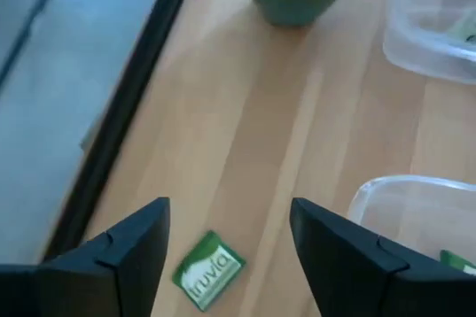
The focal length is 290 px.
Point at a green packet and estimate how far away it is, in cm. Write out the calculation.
Location: (212, 265)
Edges: (186, 294), (228, 247)
Size in pixels = √((228 − 186)² + (294 − 247)²) = 63 px
Actual size ≈ 5.0 cm
Depth = focal length × actual size ÷ size in pixels = 290 × 5.0 ÷ 63 = 23.0 cm
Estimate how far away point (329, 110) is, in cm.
24.9
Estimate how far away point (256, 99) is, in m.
0.27
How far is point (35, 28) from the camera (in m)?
1.10
